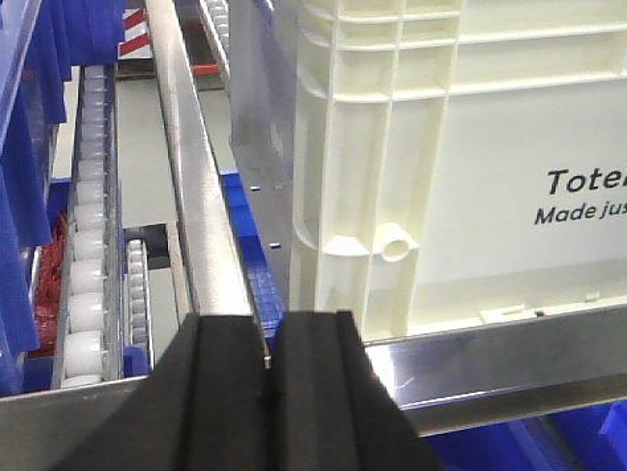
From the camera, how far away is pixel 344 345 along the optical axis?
0.106 metres

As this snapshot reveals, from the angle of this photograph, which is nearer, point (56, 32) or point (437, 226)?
point (437, 226)

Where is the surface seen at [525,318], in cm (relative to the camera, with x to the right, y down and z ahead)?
(12.9, 5.0, 41.5)

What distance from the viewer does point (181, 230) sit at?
452 mm

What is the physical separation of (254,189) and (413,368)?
19.7 centimetres

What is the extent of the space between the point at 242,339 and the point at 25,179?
13.61 inches

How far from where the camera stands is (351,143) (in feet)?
1.020

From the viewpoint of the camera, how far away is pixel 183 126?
1.850ft

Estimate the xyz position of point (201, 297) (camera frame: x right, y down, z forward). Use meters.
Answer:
(-0.068, 0.037, 0.395)

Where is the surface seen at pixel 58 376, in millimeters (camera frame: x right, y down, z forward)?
(-152, 84, 389)

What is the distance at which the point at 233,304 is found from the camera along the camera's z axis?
0.392m

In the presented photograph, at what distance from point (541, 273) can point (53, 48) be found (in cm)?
42.7

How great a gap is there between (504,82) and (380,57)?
0.213ft

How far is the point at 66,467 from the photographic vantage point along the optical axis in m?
0.074

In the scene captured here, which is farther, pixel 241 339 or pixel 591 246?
pixel 591 246

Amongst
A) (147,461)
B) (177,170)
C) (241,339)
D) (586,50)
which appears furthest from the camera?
(177,170)

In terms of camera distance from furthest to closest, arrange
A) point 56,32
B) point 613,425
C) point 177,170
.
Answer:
1. point 613,425
2. point 56,32
3. point 177,170

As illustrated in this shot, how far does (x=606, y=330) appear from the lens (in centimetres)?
42.7

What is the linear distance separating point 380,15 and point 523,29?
2.72 inches

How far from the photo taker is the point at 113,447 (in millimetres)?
78

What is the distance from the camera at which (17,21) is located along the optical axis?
1.222ft

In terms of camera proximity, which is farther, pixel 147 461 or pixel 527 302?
pixel 527 302

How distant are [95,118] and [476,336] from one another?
1.419 ft
